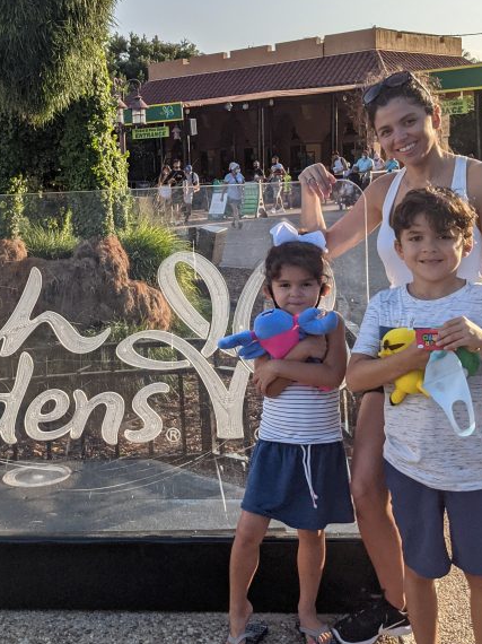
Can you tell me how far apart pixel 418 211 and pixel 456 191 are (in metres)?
0.24

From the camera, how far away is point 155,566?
104 inches

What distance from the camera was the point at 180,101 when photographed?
3226 cm

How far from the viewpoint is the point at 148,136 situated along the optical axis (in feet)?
91.4

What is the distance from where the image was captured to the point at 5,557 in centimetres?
266

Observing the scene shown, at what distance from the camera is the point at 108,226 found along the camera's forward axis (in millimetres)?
3097

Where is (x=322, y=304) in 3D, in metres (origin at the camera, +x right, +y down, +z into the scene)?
(0.27, -0.06, 2.67)

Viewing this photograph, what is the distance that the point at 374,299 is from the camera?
223 cm

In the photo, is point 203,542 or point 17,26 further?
point 17,26

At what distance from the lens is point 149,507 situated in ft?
9.27

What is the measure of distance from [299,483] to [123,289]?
1253 mm

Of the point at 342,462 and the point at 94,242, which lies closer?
the point at 342,462

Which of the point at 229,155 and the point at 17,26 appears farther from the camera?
the point at 229,155

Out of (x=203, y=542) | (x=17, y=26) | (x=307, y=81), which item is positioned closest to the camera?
(x=203, y=542)

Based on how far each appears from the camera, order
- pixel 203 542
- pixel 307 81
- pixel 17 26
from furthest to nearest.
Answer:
pixel 307 81
pixel 17 26
pixel 203 542

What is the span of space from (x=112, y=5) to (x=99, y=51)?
1.14 feet

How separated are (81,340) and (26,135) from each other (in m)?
3.28

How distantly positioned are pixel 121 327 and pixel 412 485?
1201 mm

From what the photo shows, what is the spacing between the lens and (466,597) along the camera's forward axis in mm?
2851

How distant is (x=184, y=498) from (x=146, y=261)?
1119 millimetres

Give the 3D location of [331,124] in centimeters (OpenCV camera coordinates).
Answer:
(376, -820, 3296)

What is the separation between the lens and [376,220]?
2.53m

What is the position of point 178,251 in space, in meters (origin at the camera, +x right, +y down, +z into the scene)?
(-0.23, -0.27, 2.99)
